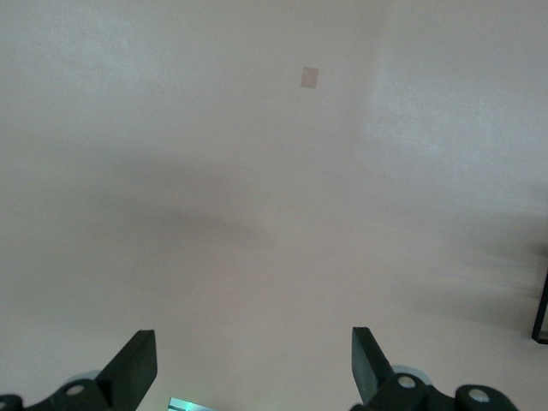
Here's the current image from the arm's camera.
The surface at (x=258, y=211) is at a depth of 559 mm.
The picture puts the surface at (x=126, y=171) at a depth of 561 mm.
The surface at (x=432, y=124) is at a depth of 510 mm.
